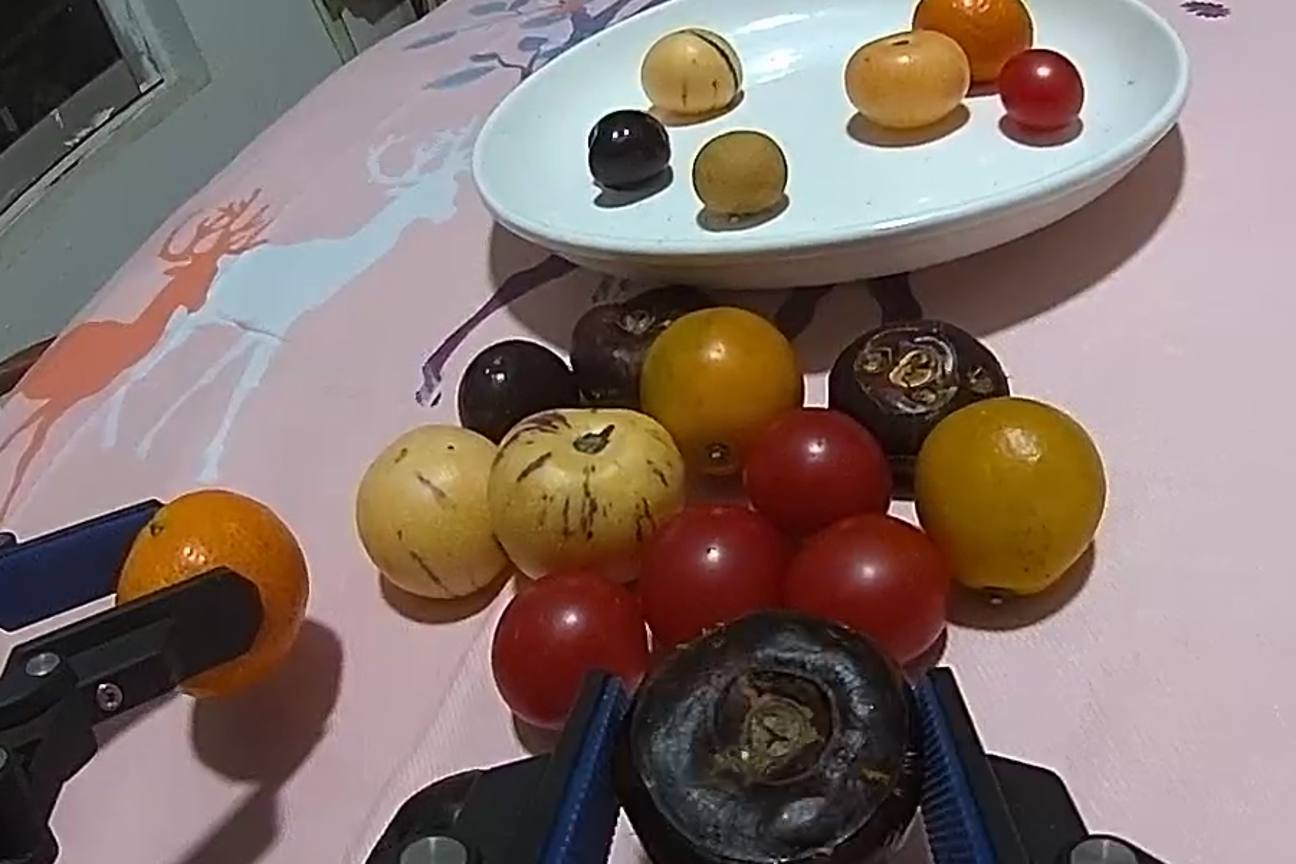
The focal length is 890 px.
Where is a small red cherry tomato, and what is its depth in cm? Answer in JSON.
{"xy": [810, 472], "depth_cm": 17.3}
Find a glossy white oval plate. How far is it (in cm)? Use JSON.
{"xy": [842, 187], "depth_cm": 27.5}
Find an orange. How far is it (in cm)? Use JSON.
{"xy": [203, 531], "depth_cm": 15.8}
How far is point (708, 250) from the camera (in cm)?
21.1
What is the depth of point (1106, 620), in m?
0.162
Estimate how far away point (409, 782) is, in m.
0.166
